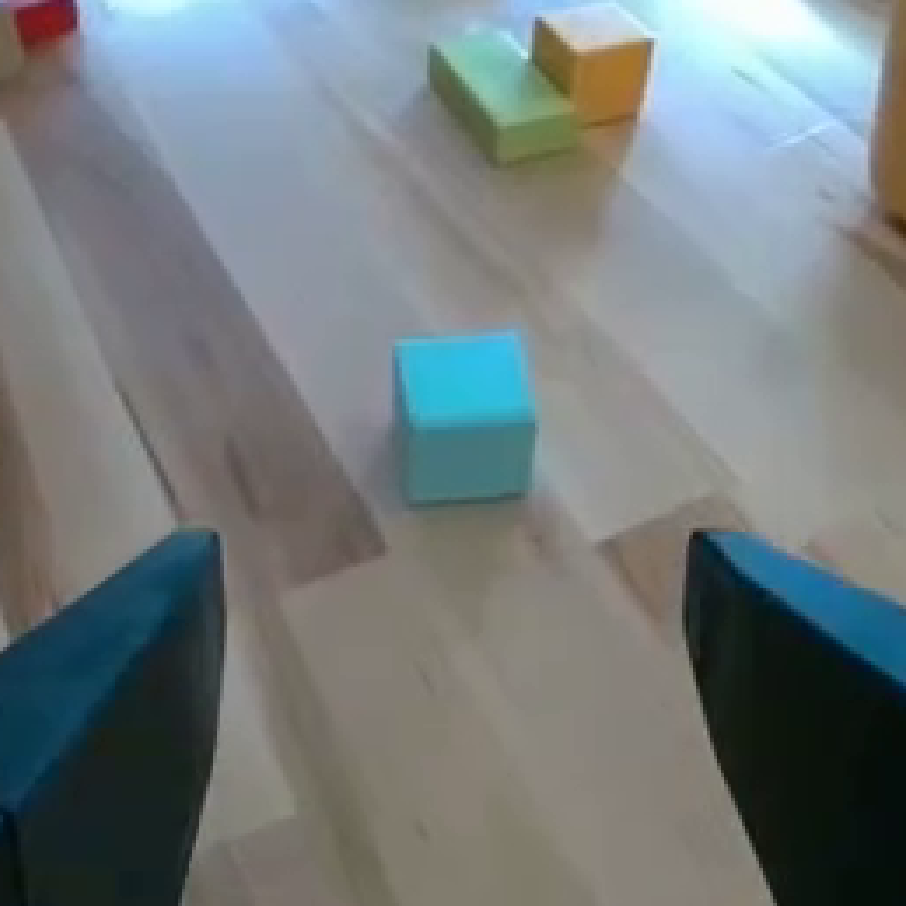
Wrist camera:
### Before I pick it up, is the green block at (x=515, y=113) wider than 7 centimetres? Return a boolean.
false

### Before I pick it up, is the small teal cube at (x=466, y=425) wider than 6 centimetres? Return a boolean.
false

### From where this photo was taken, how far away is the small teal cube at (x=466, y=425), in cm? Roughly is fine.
26 centimetres

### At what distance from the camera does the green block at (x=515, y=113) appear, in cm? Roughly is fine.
37 centimetres

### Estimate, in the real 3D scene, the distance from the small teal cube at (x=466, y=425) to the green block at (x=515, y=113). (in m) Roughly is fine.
0.15 metres

